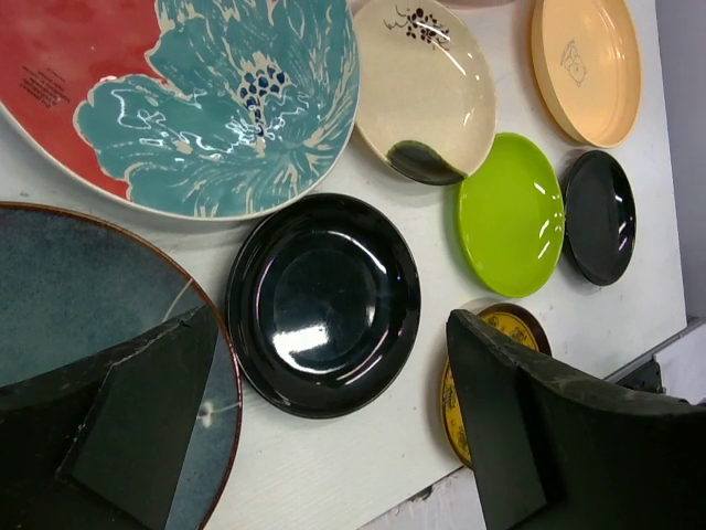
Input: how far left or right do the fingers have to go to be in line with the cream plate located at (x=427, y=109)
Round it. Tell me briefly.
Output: 7 cm right, roughly.
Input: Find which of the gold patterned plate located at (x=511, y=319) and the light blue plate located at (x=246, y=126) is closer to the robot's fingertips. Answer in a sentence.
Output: The light blue plate is nearest.
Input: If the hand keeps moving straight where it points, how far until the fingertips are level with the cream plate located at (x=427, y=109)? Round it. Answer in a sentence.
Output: That'd be 25 cm.
